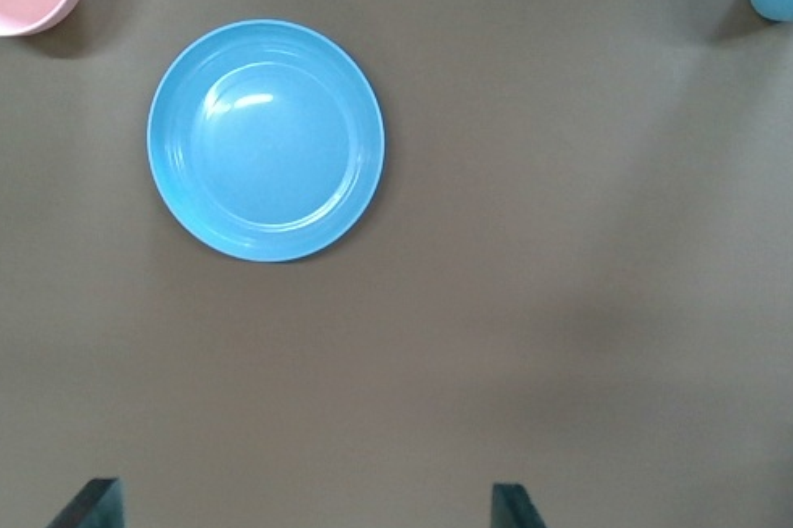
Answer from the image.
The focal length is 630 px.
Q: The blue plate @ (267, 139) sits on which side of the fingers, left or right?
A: Left.
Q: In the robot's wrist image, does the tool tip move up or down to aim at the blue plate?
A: Up.
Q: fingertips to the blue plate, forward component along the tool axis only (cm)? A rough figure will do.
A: 39 cm.
